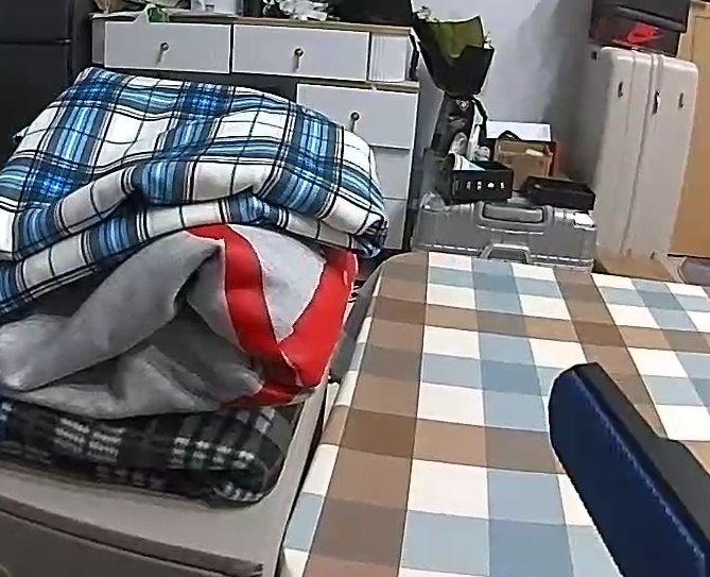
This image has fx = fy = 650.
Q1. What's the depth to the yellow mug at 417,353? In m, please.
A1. not visible

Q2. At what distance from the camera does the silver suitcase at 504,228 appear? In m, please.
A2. 1.43

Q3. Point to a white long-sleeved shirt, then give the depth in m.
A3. no white long-sleeved shirt in this image

